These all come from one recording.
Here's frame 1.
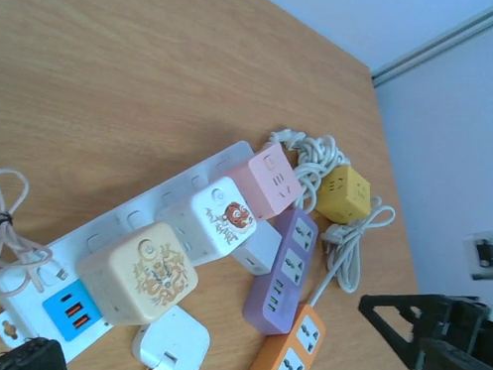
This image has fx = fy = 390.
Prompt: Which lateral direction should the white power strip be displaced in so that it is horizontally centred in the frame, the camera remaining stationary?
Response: right

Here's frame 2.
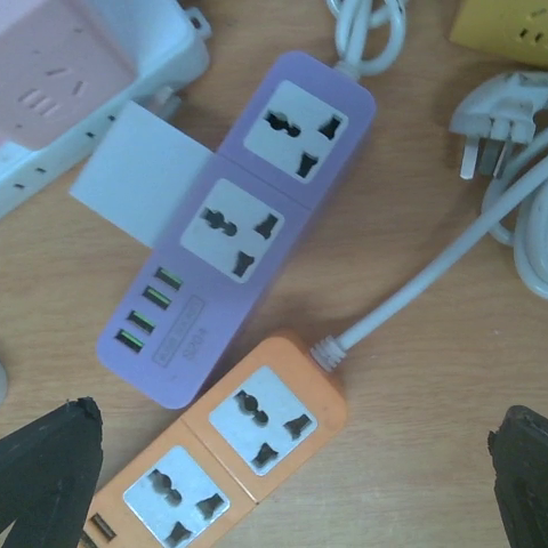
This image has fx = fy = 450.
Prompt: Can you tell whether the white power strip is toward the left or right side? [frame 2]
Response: left

